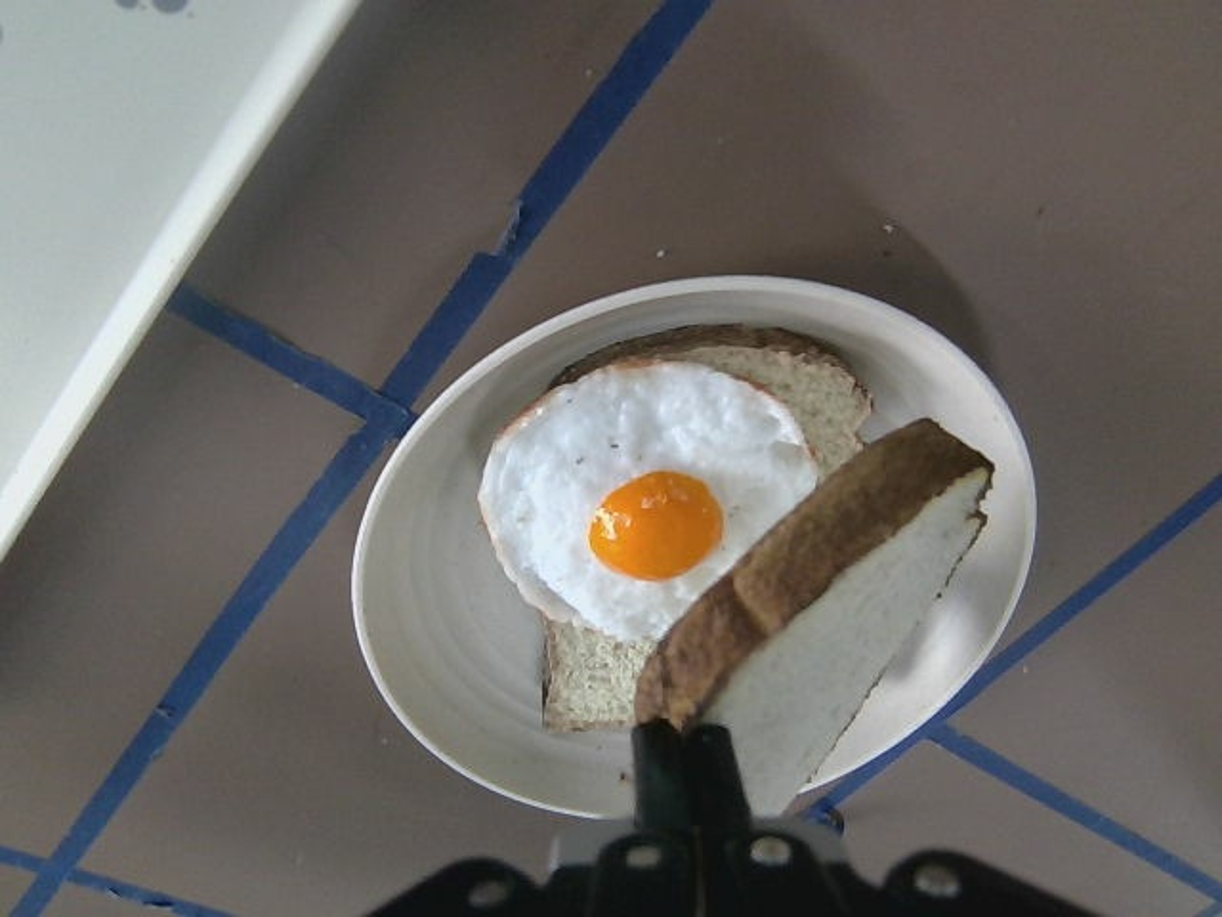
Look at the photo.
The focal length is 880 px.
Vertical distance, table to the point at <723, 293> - 2.6 centimetres
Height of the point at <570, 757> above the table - 1.8 centimetres
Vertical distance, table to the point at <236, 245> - 0.0 centimetres
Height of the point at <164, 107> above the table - 0.0 centimetres
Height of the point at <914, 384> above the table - 1.7 centimetres
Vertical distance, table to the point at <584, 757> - 1.7 centimetres
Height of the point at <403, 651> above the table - 2.2 centimetres
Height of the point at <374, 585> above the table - 2.4 centimetres
